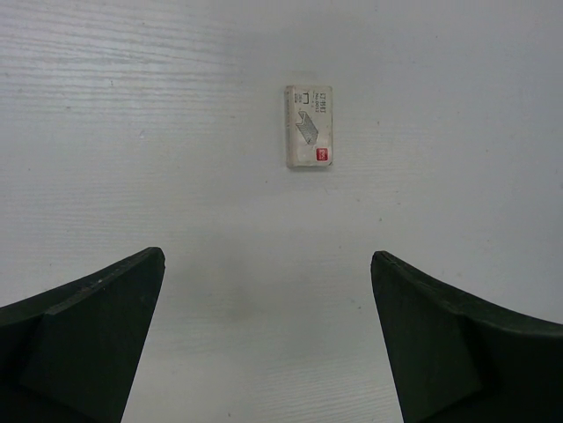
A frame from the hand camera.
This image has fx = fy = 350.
Give me the range from the camera to the spot at (517, 205). Depth: 0.299 meters.
Tell me the distance between the camera and the spot at (369, 387). Roughly 0.291 meters.
I need the actual distance from the spot at (369, 387) to the spot at (451, 67), not the on-screen one. About 0.269 meters.
Please tell me the depth of the spot at (451, 67) as seen from the camera. Close to 0.266 meters.
distance from camera to the spot at (128, 390)? 0.119 meters.
Check whether the distance from the camera to the spot at (528, 224) exceeds 0.2 meters. (yes/no) yes
How far is the spot at (438, 128) from where the picture was taken? Looks like 0.271 meters.
From this vantage point, how far off is the spot at (520, 101)? It's 0.285 meters away.
